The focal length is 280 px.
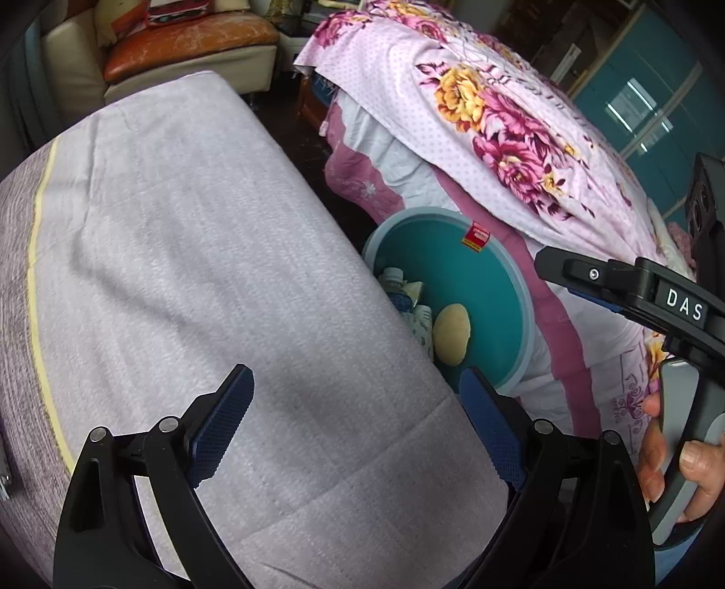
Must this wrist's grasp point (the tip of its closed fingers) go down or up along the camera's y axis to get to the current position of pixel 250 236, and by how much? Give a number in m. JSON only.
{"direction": "up", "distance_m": 0.075}

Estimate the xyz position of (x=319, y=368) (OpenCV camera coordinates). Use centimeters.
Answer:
(-2.0, 4.3, 15.7)

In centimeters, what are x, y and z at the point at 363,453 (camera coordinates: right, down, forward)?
(0.5, 9.2, 14.2)

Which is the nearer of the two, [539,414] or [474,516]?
[474,516]

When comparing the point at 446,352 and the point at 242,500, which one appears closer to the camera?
the point at 242,500

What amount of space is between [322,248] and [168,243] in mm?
110

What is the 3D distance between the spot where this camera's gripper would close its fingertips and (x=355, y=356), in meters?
0.035

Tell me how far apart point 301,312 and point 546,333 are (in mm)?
382

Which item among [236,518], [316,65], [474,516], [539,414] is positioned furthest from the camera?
[316,65]

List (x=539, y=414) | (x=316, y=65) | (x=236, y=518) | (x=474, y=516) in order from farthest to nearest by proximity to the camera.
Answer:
(x=316, y=65)
(x=539, y=414)
(x=474, y=516)
(x=236, y=518)

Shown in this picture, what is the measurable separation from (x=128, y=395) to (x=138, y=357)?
2.4 centimetres

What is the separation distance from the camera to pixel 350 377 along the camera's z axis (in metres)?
0.160

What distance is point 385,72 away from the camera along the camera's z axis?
1.198ft

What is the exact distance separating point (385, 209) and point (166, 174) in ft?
1.567

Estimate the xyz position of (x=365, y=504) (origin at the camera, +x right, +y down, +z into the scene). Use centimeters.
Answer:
(0.6, 12.3, 13.0)

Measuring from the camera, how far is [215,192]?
0.184 meters

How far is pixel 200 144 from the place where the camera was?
0.654 feet

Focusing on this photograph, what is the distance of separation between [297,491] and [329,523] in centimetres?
2.8

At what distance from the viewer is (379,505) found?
0.431ft

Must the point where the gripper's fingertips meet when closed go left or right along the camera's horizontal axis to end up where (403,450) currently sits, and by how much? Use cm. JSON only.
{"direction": "right", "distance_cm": 3.0}

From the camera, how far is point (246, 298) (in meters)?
0.161

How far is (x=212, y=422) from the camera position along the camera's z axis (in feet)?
0.240

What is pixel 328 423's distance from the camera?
0.474 feet

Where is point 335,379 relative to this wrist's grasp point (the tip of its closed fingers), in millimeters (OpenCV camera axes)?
(-11, 15, 26)

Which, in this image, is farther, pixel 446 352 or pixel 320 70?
pixel 320 70

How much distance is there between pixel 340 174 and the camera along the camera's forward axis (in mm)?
587

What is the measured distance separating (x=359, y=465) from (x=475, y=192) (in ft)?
1.170
